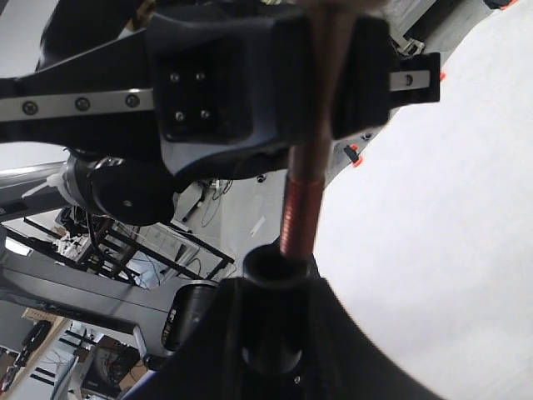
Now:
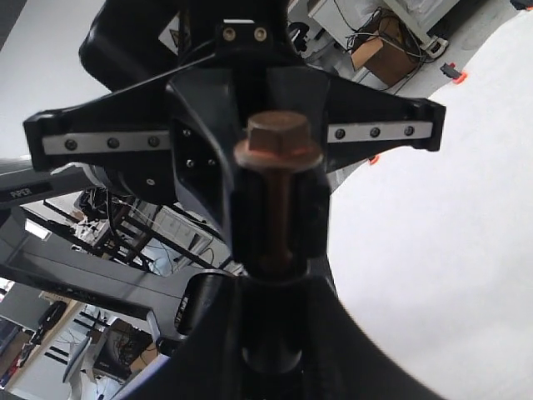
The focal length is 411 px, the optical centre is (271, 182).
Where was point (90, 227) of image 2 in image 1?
[72, 242]
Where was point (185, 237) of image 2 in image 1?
[171, 249]
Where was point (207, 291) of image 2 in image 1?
[195, 303]
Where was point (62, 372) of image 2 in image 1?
[49, 394]
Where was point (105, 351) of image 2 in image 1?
[93, 369]
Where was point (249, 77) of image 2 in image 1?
moved
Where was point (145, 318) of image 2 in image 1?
[132, 333]
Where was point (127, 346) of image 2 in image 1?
[116, 363]
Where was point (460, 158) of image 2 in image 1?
[444, 156]
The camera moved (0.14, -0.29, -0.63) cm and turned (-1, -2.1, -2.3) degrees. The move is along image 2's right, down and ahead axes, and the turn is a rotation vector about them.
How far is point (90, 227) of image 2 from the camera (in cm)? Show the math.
In image 1: (72, 242)
Lens distortion: small
With the camera's turn undone = (72, 242) rotated by (1, 2.1, 2.3) degrees = (89, 226)
Disparity in x = 89 − 90 = -1 px, too small to triangulate
Estimated depth ≈ 256.2 cm
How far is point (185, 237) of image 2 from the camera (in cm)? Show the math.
In image 1: (171, 249)
Lens distortion: small
With the camera's turn undone = (171, 249) rotated by (1, 2.1, 2.3) degrees = (185, 237)
Disparity in x = 185 − 185 = 0 px, too small to triangulate
Estimated depth ≈ 326.5 cm
